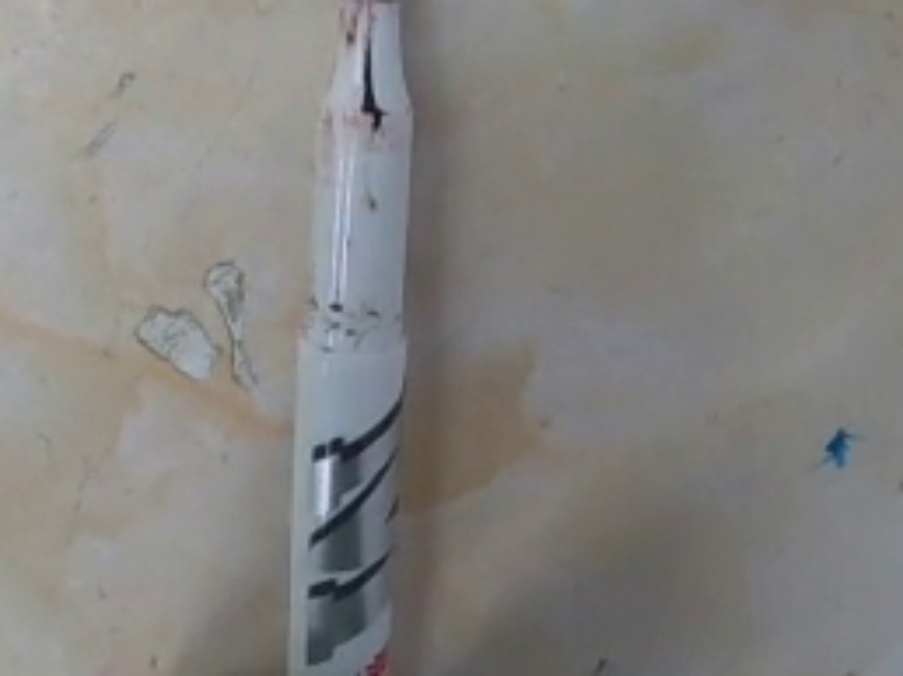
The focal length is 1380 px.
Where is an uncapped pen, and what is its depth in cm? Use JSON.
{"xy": [348, 457], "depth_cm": 12.7}
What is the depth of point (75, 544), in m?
0.144
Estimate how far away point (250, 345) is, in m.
0.132
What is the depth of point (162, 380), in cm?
13.4
